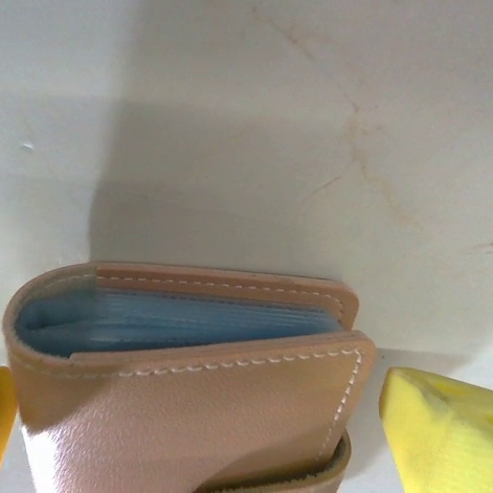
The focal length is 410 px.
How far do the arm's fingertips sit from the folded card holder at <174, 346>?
About 19 mm from the folded card holder at <174, 346>.
